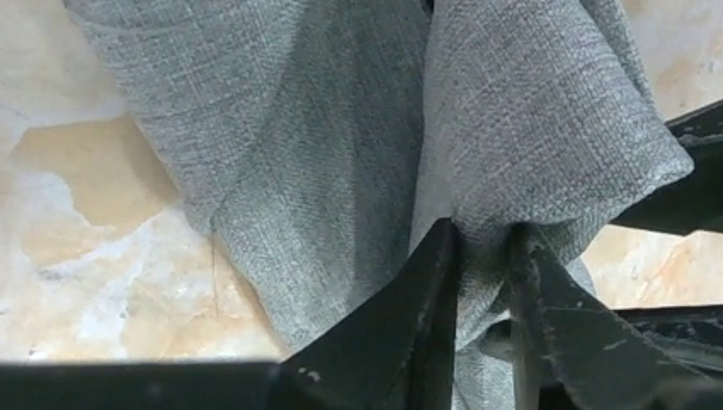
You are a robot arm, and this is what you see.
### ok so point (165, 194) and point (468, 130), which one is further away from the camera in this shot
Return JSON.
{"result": "point (165, 194)"}

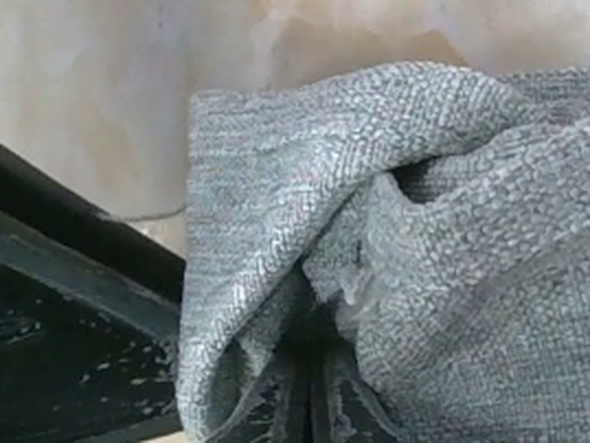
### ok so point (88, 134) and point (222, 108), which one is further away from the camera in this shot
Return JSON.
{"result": "point (88, 134)"}

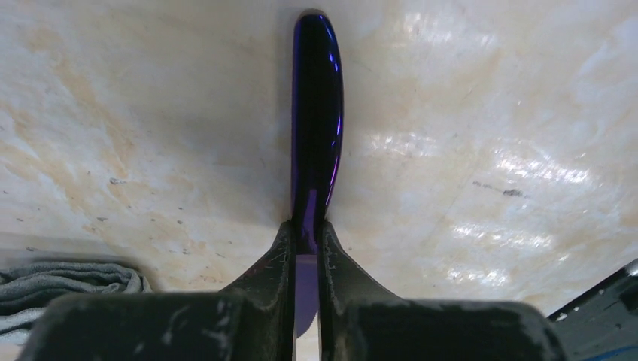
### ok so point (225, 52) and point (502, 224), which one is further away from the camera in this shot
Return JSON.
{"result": "point (502, 224)"}

